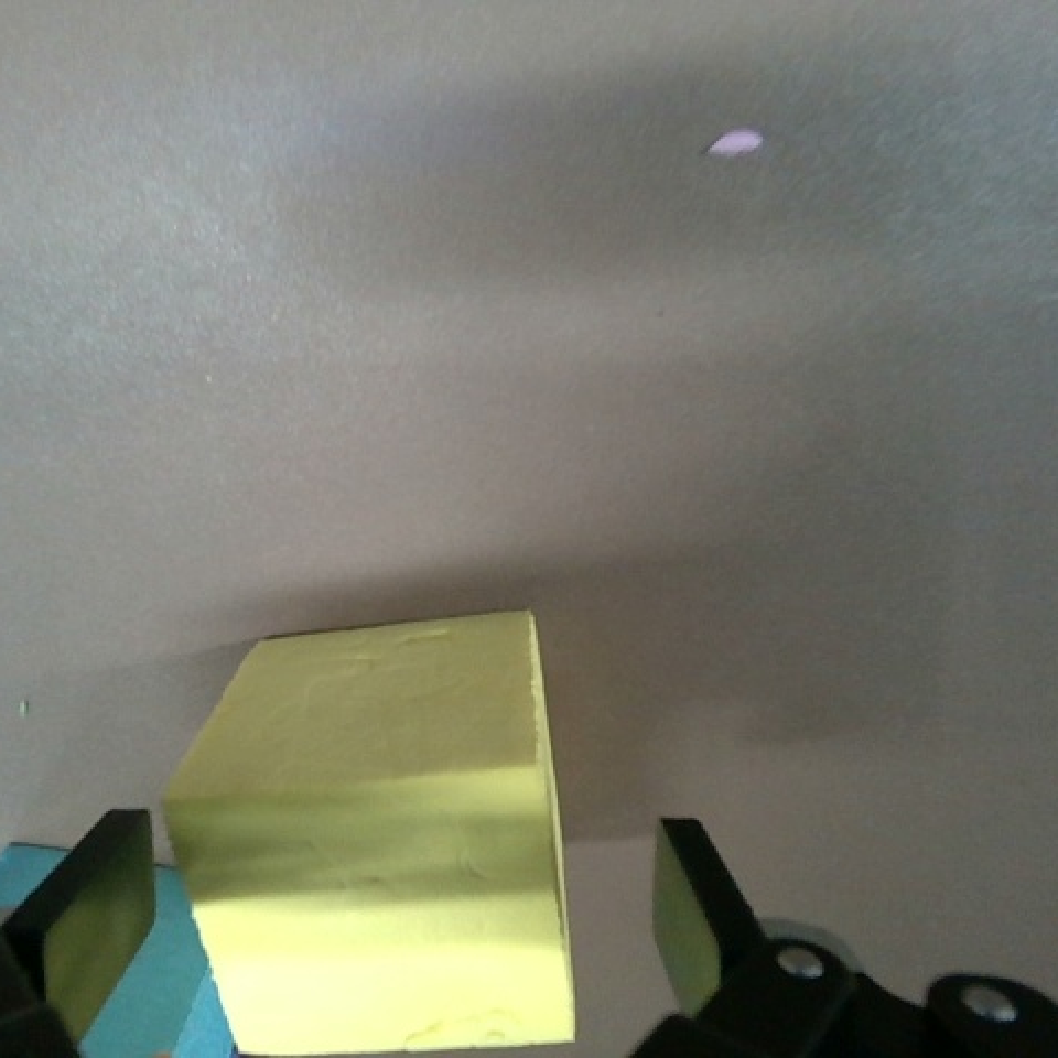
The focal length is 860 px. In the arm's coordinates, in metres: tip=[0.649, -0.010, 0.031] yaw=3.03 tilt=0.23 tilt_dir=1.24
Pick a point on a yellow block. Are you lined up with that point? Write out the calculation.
Yellow block: at (389, 882)
Going straight down, the gripper lands at: (405, 861)
Gap right in the picture ≈ 0.000 m
Gap up in the picture ≈ 0.012 m (measured in the arm's xy plane; from this camera angle, the point appears below the landing spot)
Picture right, in the arm's axes = (cos(yaw), sin(yaw)) = (cos(3.03), sin(3.03)) = (-0.994, 0.111)
Picture up, in the arm's axes = (-sin(yaw), cos(yaw)) = (-0.111, -0.994)
Move = gap right × picture right + gap up × picture up = 0.000 × (-0.994, 0.111) + 0.012 × (-0.111, -0.994) = (-0.001, -0.012) m
Target = tip + move = (0.649, -0.010) + (-0.001, -0.012) = (0.648, -0.022) m
Length of the move = √((-0.001)² + (-0.012)²) = 0.012 m
Lined up (within 0.02 m)? 0.012 < 0.02, so yes
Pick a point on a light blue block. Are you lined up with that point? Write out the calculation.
Light blue block: at (157, 984)
Going straight down, the gripper lands at: (405, 861)
Gap right in the picture ≈ -0.058 m
Gap up in the picture ≈ -0.040 m
Picture right, in the arm's axes = (cos(yaw), sin(yaw)) = (cos(3.03), sin(3.03)) = (-0.994, 0.111)
Picture up, in the arm's axes = (-sin(yaw), cos(yaw)) = (-0.111, -0.994)
Move = gap right × picture right + gap up × picture up = -0.058 × (-0.994, 0.111) + (-0.040) × (-0.111, -0.994) = (0.062, 0.033) m
Target = tip + move = (0.649, -0.010) + (0.062, 0.033) = (0.711, 0.023) m
Length of the move = √(0.062² + 0.033²) = 0.070 m
Lined up (within 0.02 m)? 0.070 ≥ 0.02, so no
